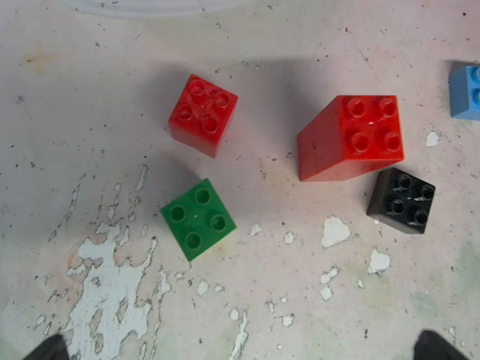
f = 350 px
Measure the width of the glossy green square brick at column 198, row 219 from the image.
Around 3.1 centimeters across.
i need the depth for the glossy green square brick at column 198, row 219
19.3 centimeters, roughly.
